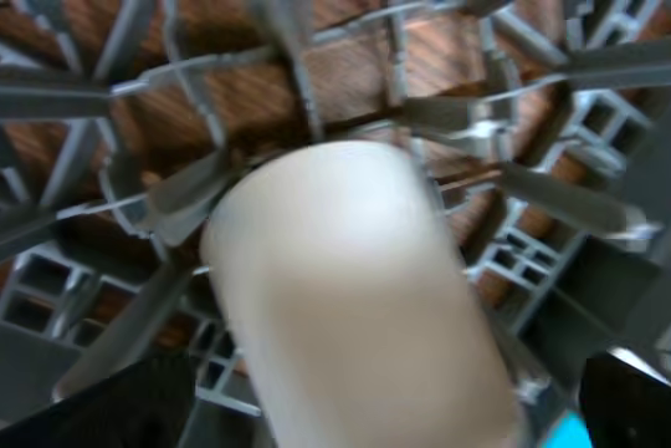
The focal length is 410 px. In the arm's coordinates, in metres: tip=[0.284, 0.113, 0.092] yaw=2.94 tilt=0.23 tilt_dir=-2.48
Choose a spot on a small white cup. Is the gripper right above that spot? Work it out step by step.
Small white cup: at (351, 299)
Spot straight below the gripper: (385, 368)
Error right in the picture ≈ -0.008 m
Error up in the picture ≈ 0.017 m
Picture right, in the arm's axes = (cos(yaw), sin(yaw)) = (cos(2.94), sin(2.94)) = (-0.980, 0.200)
Picture up, in the arm's axes = (-sin(yaw), cos(yaw)) = (-0.200, -0.980)
Move = error right * picture right + error up * picture up = -0.008 * (-0.980, 0.200) + 0.017 * (-0.200, -0.980) = (0.004, -0.018) m
Target = tip + move = (0.284, 0.113) + (0.004, -0.018) = (0.288, 0.095) m
Distance to move = sqrt(0.004^2 + (-0.018)^2) = 0.018 m
Lined up (within 0.02 m)? 0.018 < 0.02, so yes
